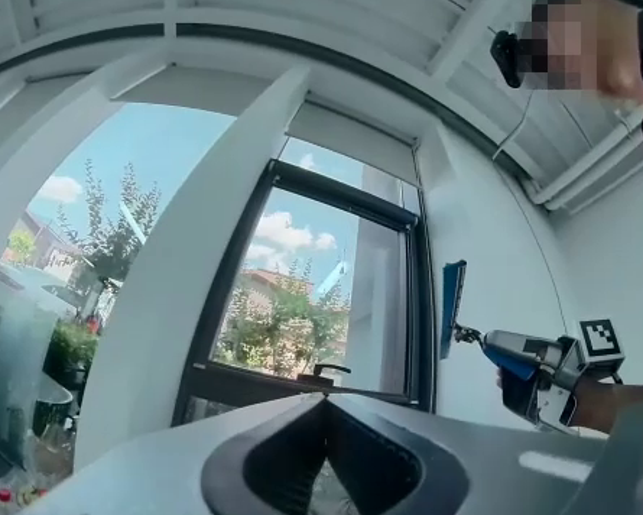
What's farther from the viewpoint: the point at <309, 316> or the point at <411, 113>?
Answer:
The point at <411, 113>.
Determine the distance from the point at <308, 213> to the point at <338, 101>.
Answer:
0.810 metres.
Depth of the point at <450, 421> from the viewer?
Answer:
0.063 metres.
